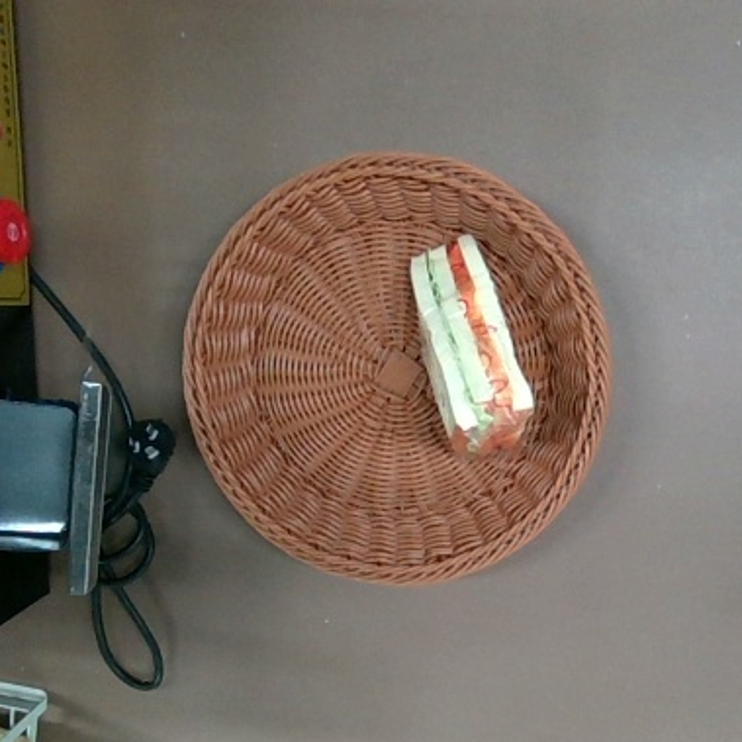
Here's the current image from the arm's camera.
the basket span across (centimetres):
28.9
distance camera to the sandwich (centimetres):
45.8
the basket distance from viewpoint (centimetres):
55.4
